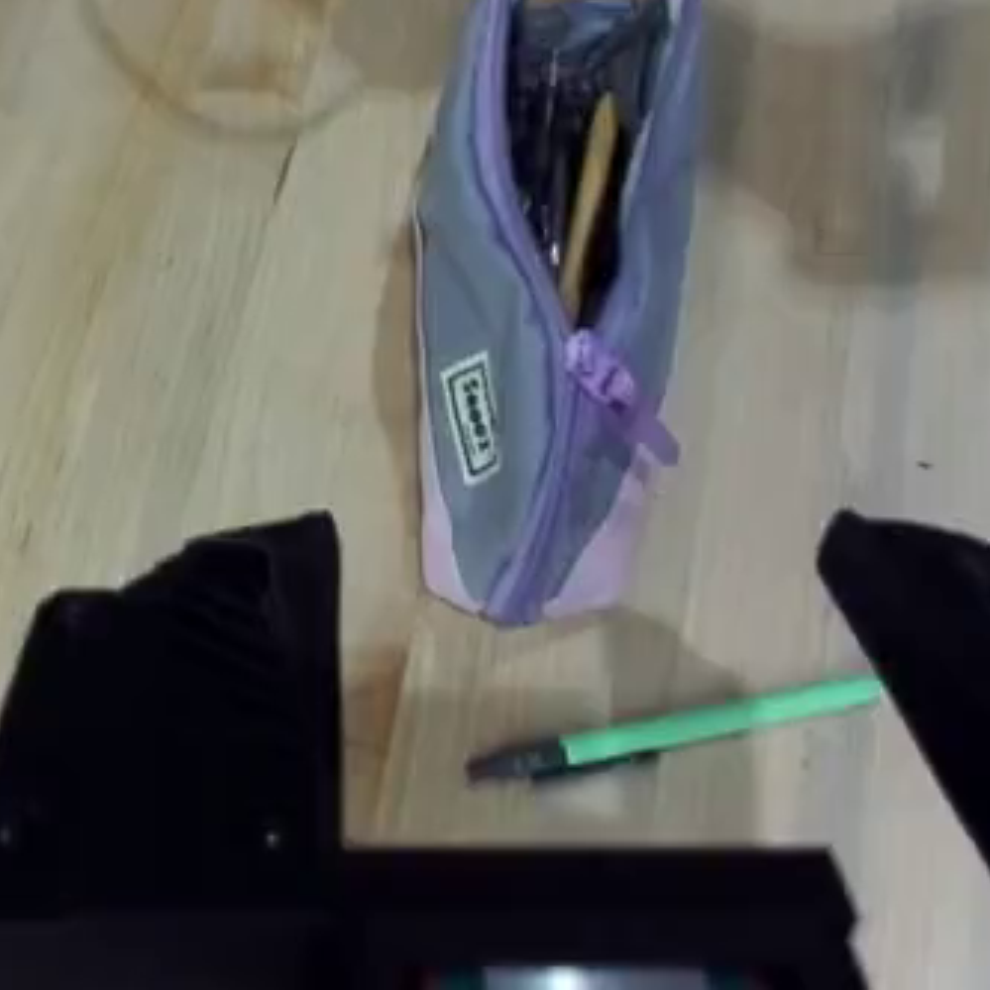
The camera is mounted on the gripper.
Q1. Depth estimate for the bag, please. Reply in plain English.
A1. The bag sits about 31.6 centimeters away.

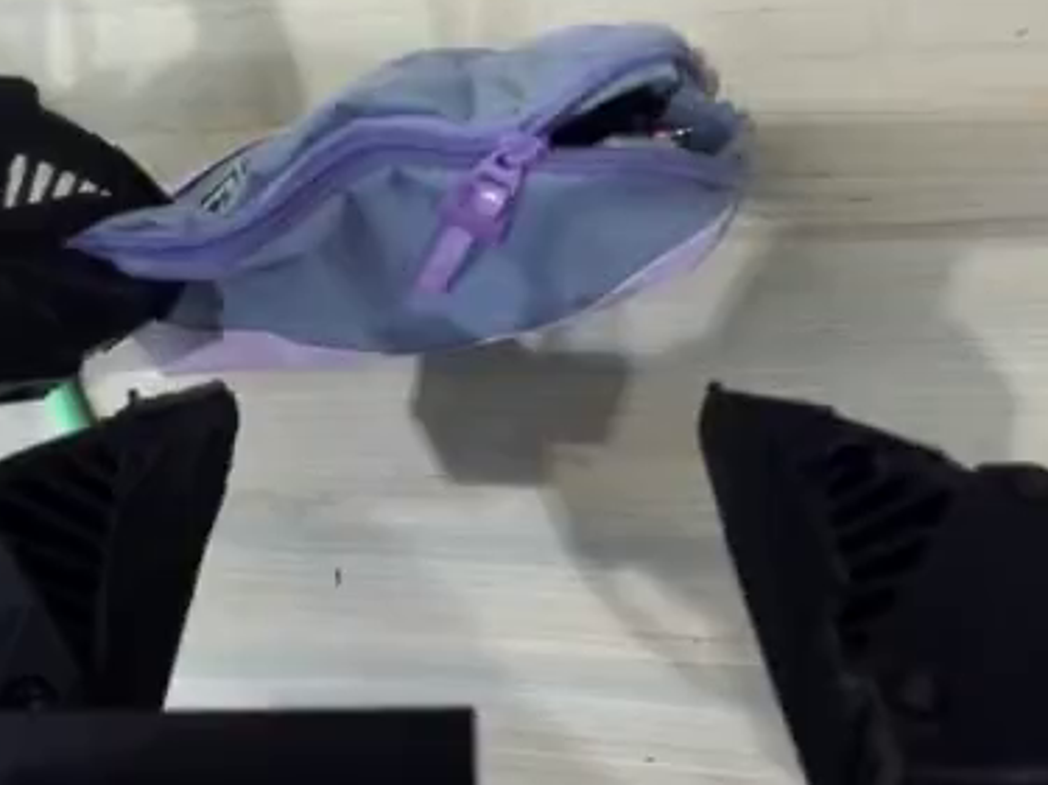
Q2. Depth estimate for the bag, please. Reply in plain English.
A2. The bag sits about 27.1 centimeters away.

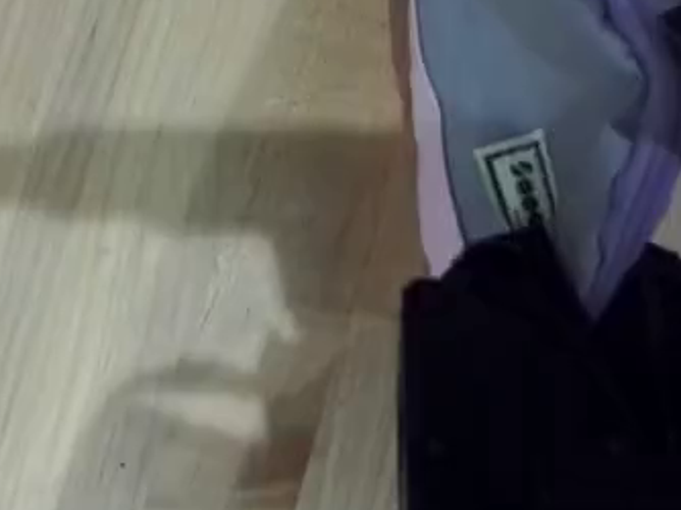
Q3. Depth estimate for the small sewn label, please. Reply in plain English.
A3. The small sewn label sits about 18.7 centimeters away.

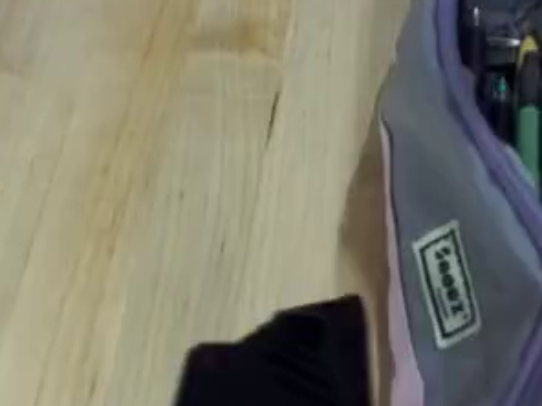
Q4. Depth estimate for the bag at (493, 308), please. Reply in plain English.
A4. The bag at (493, 308) sits about 21.4 centimeters away.

